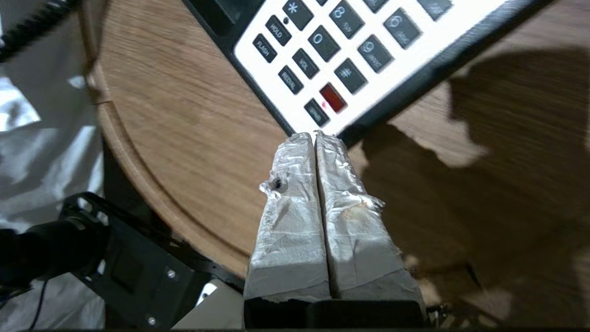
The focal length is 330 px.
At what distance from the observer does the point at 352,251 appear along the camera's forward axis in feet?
0.267

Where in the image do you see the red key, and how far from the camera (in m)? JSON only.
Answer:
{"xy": [332, 97], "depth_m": 0.152}

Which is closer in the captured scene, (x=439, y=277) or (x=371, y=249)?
(x=371, y=249)

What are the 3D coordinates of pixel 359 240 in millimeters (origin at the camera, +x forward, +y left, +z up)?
(84, -16, -19)

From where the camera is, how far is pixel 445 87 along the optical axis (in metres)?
0.165

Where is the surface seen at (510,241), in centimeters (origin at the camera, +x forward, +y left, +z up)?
(17.1, -11.1, -3.9)

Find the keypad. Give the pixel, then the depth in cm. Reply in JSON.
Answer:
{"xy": [343, 46], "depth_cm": 14.0}

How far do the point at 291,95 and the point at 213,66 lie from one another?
8.3 cm

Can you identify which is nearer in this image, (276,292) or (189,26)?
(276,292)

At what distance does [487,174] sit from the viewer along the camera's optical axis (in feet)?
0.552

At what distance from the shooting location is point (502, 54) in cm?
15.3

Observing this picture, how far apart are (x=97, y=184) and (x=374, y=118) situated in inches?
27.72

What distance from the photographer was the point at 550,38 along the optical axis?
144mm

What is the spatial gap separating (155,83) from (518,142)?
238mm

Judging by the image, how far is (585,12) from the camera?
0.450ft

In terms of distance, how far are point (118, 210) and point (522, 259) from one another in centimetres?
55.6

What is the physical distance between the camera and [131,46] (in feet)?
0.805

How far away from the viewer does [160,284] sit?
1.571 feet

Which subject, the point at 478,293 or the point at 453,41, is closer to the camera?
the point at 453,41
